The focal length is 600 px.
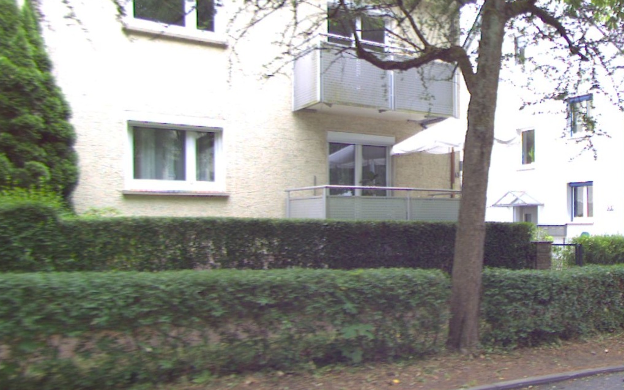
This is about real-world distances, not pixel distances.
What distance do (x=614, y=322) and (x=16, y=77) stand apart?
31.0 ft

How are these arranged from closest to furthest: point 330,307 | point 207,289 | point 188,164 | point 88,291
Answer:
1. point 88,291
2. point 207,289
3. point 330,307
4. point 188,164

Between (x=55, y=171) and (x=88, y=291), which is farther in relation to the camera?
(x=55, y=171)

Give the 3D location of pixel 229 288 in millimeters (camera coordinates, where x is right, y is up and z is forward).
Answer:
(-698, -786, 5419)

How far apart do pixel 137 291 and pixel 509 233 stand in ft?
28.4

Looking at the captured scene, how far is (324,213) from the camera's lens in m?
10.1

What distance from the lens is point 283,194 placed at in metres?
13.0

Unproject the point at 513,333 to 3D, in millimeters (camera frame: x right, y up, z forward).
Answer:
(2447, -1620, 6988)

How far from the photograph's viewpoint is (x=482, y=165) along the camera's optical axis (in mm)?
6752

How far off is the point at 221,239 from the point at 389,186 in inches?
238

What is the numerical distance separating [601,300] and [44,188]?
28.3 feet

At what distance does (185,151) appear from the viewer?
12438 mm

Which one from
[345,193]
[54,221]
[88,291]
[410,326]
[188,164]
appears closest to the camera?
[88,291]

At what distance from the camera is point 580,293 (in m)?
7.46

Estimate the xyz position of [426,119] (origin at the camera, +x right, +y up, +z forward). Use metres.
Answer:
(2.84, 1.80, 14.76)

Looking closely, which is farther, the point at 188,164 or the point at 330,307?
the point at 188,164

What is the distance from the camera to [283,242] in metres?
9.75

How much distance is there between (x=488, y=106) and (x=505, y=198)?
52.6ft

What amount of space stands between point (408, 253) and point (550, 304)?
3.99 m

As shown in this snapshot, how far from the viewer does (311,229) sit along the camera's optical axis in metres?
9.96

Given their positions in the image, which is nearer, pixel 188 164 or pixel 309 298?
pixel 309 298

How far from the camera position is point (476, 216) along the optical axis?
671cm

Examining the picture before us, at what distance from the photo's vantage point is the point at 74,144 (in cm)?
1145
